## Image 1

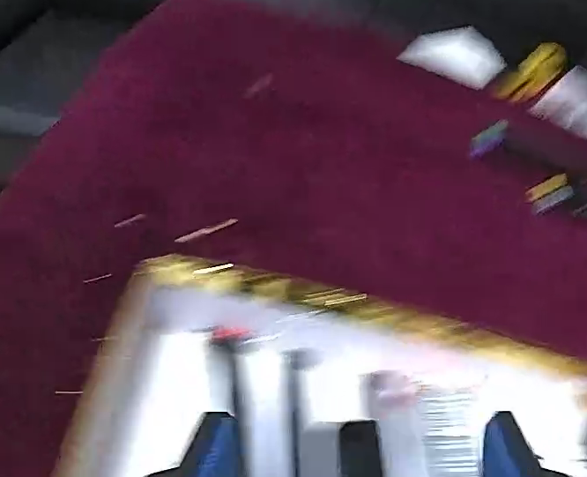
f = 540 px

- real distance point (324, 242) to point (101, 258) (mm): 127
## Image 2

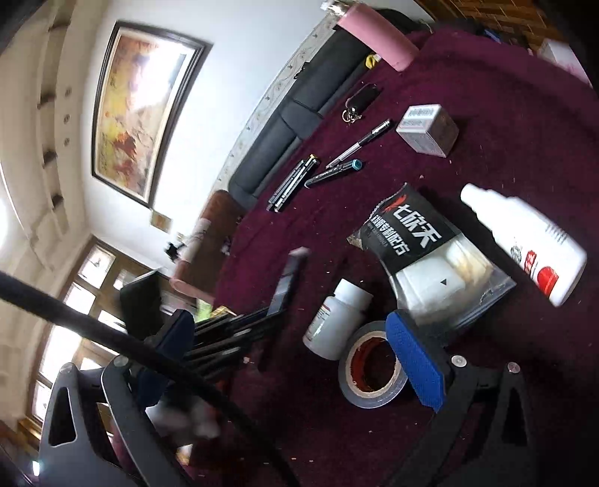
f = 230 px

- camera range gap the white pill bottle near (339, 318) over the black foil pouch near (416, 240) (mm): 40
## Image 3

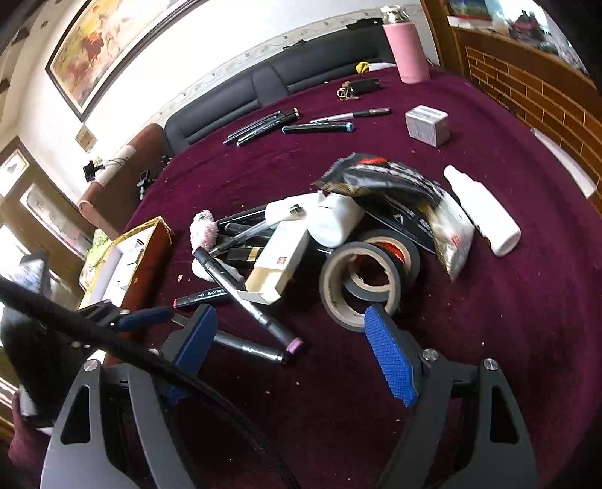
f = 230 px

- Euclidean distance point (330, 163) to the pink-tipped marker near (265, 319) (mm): 210
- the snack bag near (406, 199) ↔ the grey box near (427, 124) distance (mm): 148
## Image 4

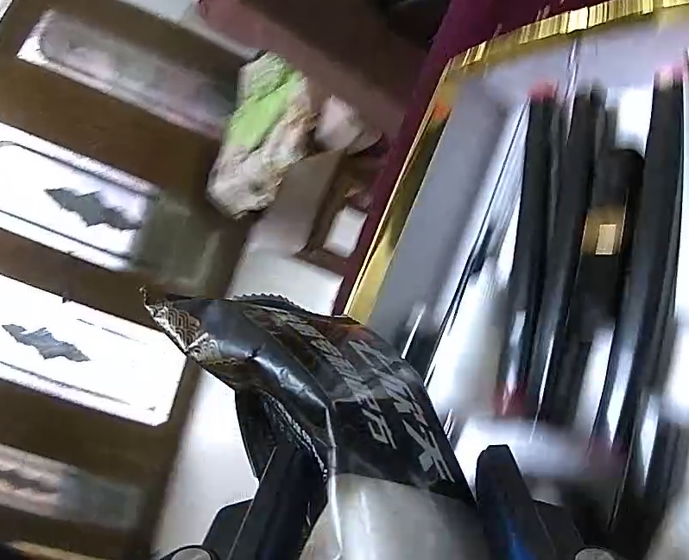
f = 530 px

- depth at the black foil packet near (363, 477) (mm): 99
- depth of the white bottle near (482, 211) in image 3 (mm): 133
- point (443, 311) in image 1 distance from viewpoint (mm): 300
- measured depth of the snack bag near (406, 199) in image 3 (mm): 139
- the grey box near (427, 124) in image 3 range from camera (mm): 203
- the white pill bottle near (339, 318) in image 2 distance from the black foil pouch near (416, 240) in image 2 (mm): 78
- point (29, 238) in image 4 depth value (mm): 2508
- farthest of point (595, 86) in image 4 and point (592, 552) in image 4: point (595, 86) in image 4
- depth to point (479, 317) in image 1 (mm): 305
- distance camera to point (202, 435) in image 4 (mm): 2668
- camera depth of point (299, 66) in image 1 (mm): 462
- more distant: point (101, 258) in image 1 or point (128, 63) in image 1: point (128, 63) in image 1
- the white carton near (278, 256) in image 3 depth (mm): 180
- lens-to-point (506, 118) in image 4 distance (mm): 246
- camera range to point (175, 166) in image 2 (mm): 1860
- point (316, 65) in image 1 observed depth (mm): 477
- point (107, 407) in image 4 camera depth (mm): 2720
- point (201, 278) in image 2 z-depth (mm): 1507
